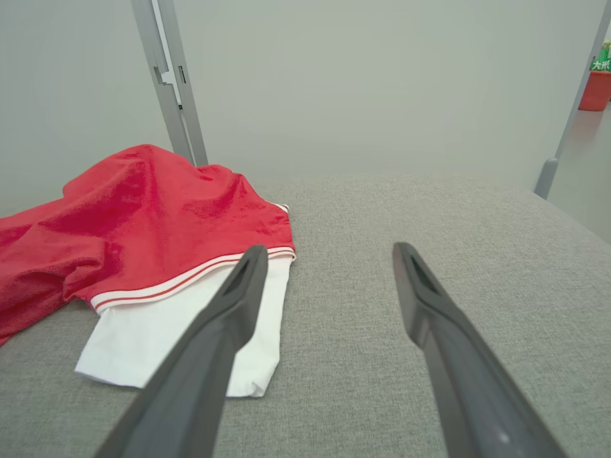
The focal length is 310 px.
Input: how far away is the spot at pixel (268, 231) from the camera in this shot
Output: Roughly 32.3 centimeters.
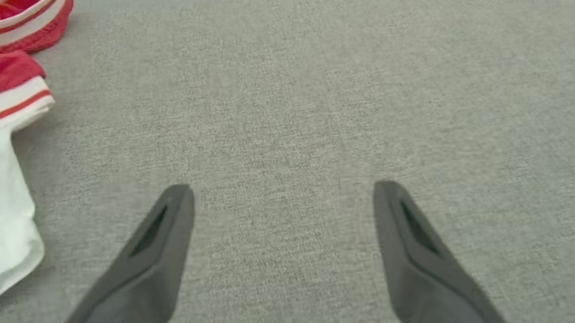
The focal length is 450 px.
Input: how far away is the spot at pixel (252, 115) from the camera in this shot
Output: Roughly 23.4 centimeters.
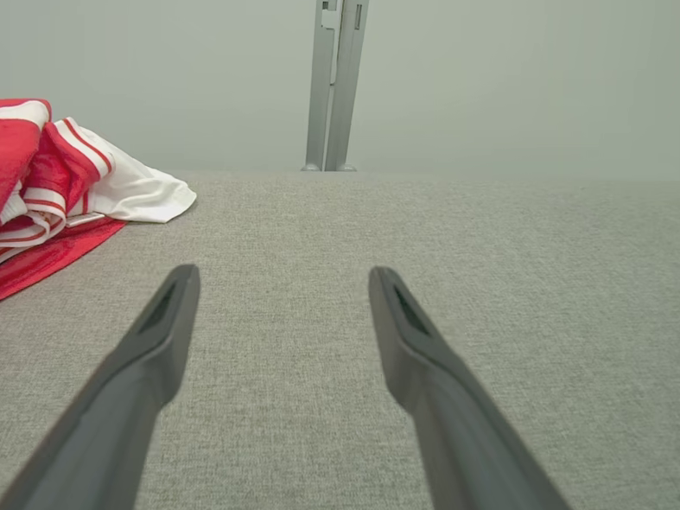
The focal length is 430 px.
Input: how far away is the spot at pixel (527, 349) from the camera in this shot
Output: Roughly 25.6 centimeters.
